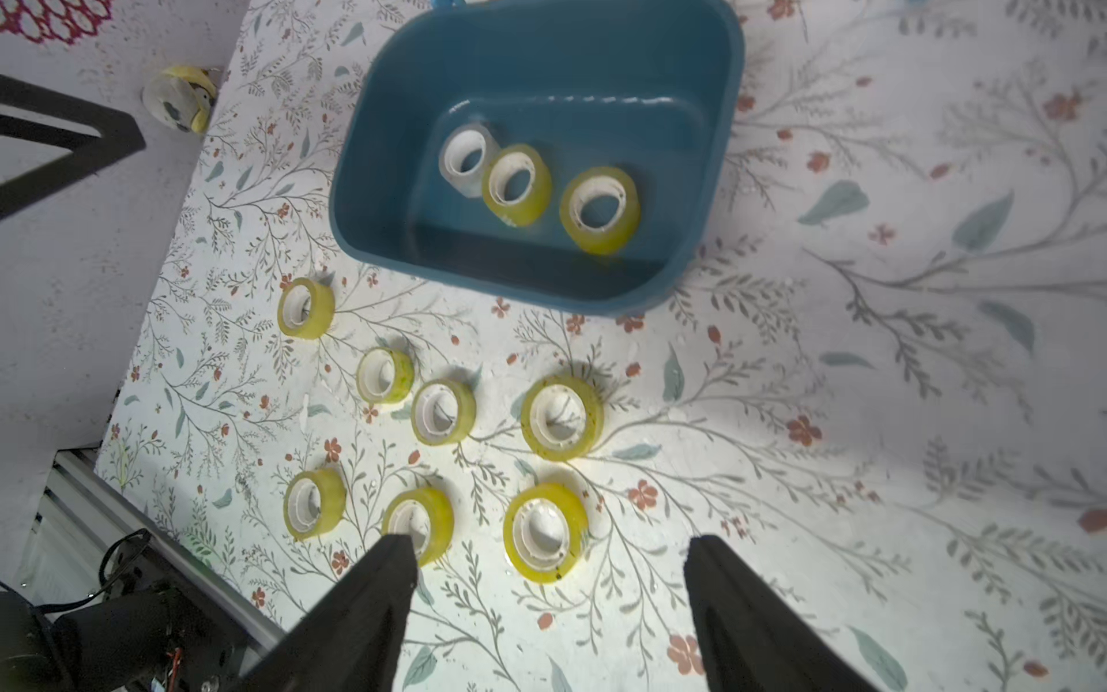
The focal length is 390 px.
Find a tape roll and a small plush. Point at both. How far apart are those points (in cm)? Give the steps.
Tape roll: pixel (548, 517), depth ≈ 24.0 cm
Small plush: pixel (179, 94), depth ≈ 48.7 cm
Gap in the image plane ≈ 60.7 cm
Depth gap = 48.7 − 24.0 = 24.7 cm
Total distance = √(gap in the image plane² + depth gap²) = √(60.7² + 24.7²) = 65.5 cm
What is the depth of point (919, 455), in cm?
18.0
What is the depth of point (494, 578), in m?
0.246
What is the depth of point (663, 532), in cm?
21.4
